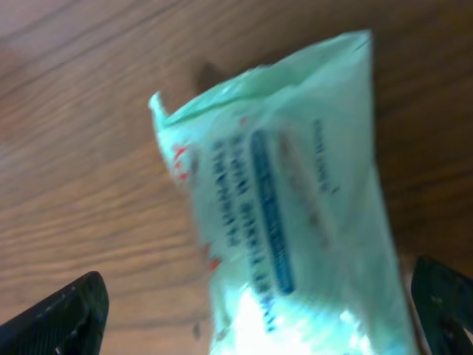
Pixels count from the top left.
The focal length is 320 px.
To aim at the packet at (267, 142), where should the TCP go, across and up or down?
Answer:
For a straight-on approach to the packet, shift the end effector 0 cm right and 4 cm up.
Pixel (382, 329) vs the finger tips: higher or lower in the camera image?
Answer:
In the camera image, pixel (382, 329) appears lower than the finger tips.
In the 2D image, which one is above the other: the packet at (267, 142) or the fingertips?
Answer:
In the 2D image, the packet at (267, 142) is above the fingertips.
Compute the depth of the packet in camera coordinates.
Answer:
From where the picture was taken, the packet is about 9 cm away.
